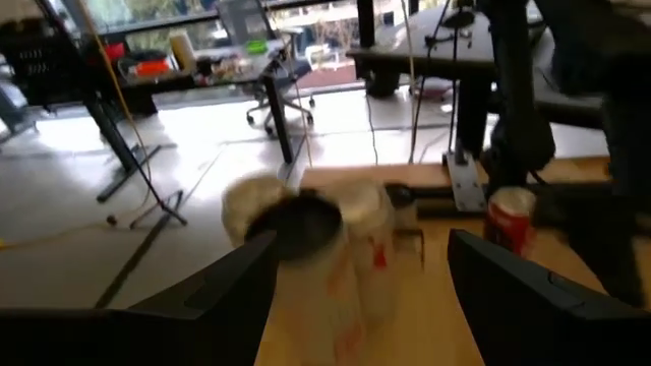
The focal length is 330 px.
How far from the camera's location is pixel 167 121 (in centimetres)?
340.2

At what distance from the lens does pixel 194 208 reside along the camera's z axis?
85.41 inches

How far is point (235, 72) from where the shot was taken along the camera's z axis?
5.739 feet

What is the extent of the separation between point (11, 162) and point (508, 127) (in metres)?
4.298

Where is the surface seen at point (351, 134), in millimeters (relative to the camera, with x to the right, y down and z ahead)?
(183, -416, 2646)

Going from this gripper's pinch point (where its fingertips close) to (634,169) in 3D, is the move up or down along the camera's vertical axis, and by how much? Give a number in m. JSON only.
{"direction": "up", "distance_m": 0.033}

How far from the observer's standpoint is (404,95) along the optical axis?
3.066 meters

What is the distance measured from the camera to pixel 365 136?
2601 millimetres

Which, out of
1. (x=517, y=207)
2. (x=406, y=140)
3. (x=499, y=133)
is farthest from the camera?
(x=406, y=140)

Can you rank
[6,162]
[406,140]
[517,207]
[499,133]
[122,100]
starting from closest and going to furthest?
[517,207], [499,133], [122,100], [406,140], [6,162]

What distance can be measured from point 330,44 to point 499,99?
9.618 feet

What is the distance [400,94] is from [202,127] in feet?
6.261

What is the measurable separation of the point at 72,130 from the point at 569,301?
4.478m

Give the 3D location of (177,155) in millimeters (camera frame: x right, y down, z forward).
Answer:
(-1280, -267, 2780)

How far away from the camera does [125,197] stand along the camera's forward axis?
2402 mm

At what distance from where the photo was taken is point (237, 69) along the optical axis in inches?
70.08

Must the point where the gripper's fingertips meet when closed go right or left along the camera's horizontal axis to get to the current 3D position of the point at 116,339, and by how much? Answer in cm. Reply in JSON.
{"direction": "left", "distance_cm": 3.5}

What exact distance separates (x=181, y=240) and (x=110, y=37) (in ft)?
7.613

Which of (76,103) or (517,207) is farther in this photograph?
(76,103)

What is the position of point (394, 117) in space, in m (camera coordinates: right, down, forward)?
(0.551, -0.581, 2.768)

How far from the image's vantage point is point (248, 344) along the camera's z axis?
81 millimetres

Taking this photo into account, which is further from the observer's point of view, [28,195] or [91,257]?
[28,195]

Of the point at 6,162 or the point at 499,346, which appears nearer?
the point at 499,346

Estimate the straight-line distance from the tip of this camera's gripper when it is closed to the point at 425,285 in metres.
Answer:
0.414

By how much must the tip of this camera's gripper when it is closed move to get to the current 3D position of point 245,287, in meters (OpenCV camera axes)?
(-0.029, 0.004, -0.033)

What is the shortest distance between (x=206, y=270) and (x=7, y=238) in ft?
10.018

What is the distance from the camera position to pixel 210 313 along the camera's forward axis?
0.198 ft
